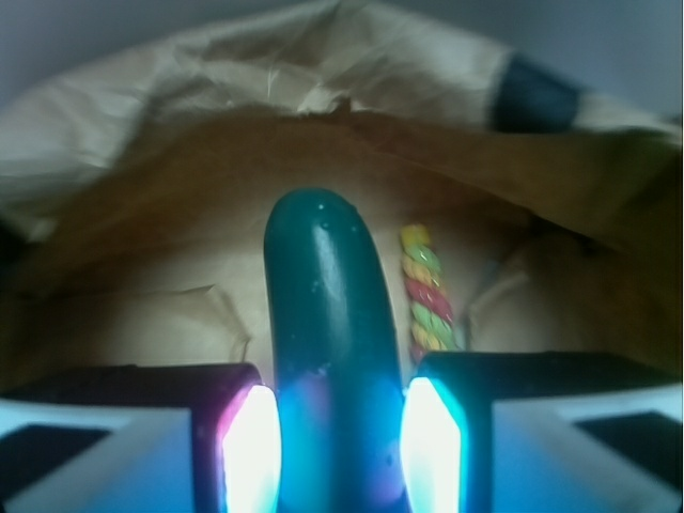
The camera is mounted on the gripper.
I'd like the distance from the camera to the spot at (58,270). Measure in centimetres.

15.4 cm

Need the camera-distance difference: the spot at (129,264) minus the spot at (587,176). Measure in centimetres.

7.7 cm

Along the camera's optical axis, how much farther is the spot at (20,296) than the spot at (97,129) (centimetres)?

7.3 cm

